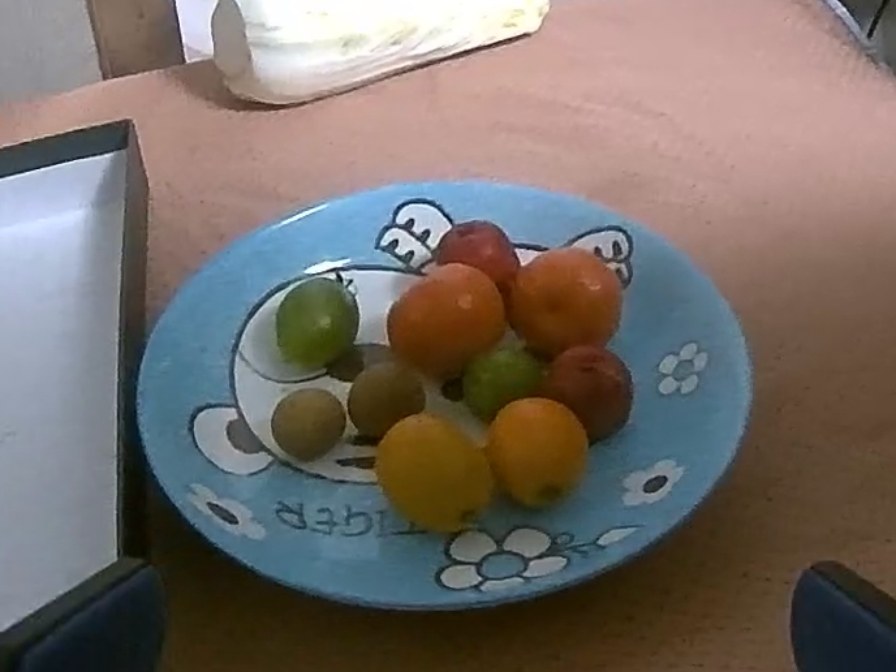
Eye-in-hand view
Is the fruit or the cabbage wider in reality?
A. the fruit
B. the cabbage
B
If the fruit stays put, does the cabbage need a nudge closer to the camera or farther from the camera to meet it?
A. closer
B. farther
A
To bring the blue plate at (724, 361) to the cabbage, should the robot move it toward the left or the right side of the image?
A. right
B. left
B
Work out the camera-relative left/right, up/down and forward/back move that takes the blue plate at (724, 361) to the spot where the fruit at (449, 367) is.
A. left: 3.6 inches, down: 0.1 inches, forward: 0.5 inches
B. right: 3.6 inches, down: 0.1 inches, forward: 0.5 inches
A
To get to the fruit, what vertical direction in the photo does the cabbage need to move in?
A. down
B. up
A
